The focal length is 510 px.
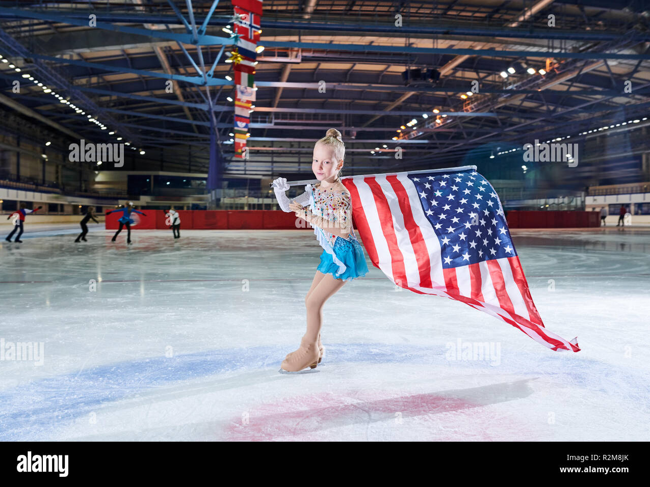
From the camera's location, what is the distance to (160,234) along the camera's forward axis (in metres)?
28.0

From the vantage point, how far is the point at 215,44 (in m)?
16.6

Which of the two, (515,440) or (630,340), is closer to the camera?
(515,440)

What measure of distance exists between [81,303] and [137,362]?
9.56 ft

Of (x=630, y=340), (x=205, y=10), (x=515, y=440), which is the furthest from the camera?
(x=205, y=10)

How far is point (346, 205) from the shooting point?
3.27 m

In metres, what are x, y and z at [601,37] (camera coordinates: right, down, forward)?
(9.96, -7.44, 18.54)

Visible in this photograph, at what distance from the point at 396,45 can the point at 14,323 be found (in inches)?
867

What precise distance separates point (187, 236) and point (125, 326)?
21185 mm

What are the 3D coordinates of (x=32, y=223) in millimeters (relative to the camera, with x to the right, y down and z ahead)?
(-21938, -1474, 38433)

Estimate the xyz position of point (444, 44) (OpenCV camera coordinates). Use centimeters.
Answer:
(553, -921, 2371)

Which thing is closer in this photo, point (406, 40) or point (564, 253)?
point (564, 253)

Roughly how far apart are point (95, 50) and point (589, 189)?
1747 inches

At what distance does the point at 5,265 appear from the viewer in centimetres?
1048

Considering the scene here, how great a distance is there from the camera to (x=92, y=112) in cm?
3123

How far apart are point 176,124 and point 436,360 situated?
1693 inches

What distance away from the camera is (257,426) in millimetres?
2428

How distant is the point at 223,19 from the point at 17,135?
27.9m

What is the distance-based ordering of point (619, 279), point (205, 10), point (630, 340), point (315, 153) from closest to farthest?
point (315, 153), point (630, 340), point (619, 279), point (205, 10)

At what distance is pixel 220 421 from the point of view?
2.50 meters

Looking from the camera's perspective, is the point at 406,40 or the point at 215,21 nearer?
the point at 215,21

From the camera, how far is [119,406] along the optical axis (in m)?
2.73

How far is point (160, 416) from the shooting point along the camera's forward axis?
2561 millimetres
